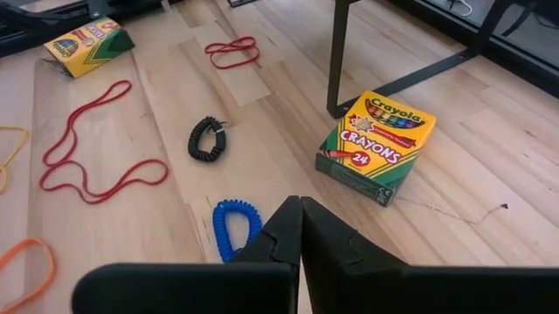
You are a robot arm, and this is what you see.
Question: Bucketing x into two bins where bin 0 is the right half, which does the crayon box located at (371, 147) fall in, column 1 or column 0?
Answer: column 0

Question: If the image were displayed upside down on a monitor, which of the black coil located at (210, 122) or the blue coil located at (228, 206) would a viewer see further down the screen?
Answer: the black coil

